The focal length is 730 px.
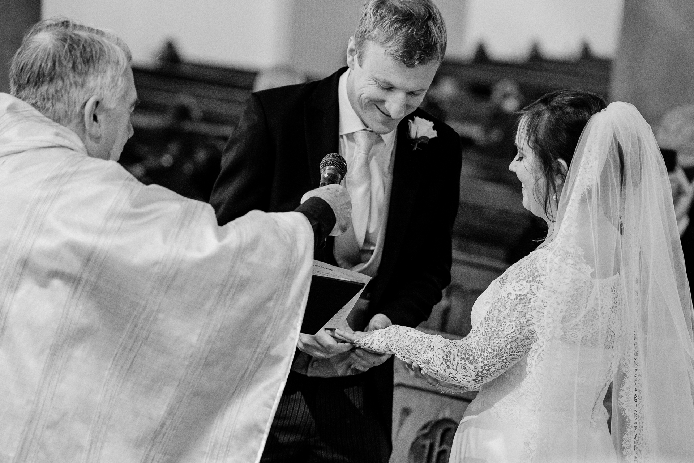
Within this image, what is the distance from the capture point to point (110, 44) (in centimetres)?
198

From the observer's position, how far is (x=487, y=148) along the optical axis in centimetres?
518

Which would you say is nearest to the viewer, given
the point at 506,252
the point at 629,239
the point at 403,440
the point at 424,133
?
the point at 629,239

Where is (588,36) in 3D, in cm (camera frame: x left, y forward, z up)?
(-167, 502, 135)

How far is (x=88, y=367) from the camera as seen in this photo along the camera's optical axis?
1.87 meters

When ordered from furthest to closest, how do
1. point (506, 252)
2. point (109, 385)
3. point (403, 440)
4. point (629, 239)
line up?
point (506, 252)
point (403, 440)
point (629, 239)
point (109, 385)

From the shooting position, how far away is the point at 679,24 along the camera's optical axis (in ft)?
16.4

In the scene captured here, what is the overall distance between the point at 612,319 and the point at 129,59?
160 cm

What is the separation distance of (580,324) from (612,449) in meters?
0.45

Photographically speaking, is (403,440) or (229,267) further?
(403,440)

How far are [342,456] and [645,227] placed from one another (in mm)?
1252

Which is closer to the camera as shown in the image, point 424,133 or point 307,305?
point 307,305

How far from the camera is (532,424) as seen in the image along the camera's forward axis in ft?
7.28

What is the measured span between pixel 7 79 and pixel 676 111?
16.1 ft

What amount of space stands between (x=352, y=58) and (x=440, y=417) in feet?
6.57

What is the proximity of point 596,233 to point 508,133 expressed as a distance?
3.06 metres

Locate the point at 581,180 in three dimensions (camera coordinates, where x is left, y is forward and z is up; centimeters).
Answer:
(-69, 215, 15)

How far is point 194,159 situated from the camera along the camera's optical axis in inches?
223

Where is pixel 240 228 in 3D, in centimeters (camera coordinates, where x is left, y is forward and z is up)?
(28, 194, 1)

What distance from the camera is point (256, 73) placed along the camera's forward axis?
564 centimetres

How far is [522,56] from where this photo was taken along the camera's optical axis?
508cm

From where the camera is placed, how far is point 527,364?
2.25 m

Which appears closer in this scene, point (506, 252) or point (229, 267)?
point (229, 267)
